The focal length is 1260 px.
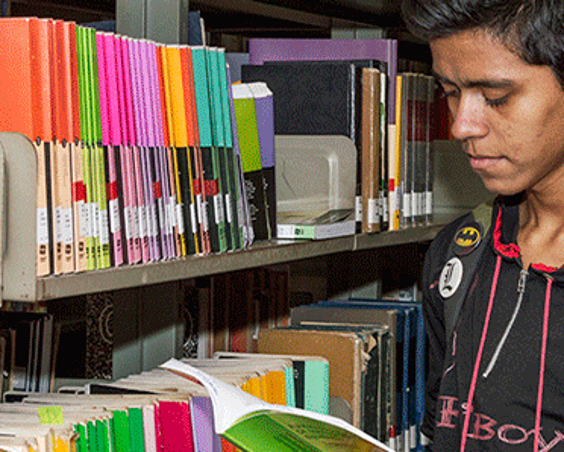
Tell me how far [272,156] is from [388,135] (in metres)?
0.49

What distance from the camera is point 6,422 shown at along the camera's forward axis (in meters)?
1.64

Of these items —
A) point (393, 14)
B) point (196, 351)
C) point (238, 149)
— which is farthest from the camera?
point (393, 14)

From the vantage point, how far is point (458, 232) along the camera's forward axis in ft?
6.05

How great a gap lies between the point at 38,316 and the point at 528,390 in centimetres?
95

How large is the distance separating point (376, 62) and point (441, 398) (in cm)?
95

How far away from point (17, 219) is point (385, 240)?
1184 mm

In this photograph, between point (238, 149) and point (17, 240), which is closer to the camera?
point (17, 240)

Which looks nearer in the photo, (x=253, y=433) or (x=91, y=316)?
(x=253, y=433)

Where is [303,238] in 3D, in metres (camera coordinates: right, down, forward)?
(0.04, 0.02, 2.15)

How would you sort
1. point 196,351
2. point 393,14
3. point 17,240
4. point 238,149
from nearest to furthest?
point 17,240, point 238,149, point 196,351, point 393,14

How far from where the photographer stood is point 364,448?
4.79ft

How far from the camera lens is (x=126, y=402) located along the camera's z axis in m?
1.78

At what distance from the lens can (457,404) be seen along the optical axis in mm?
1732

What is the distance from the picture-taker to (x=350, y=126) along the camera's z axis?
2.39 meters

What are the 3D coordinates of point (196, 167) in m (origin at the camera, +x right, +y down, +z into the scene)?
(-0.13, -0.09, 1.90)

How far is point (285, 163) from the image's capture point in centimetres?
236

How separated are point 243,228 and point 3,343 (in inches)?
16.8

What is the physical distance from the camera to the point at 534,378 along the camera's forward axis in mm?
1627

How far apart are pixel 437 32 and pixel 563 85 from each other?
0.18 meters

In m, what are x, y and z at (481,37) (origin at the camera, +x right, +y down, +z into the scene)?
(0.25, -0.24, 1.61)

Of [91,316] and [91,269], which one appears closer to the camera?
[91,269]

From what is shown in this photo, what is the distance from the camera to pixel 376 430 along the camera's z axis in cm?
252
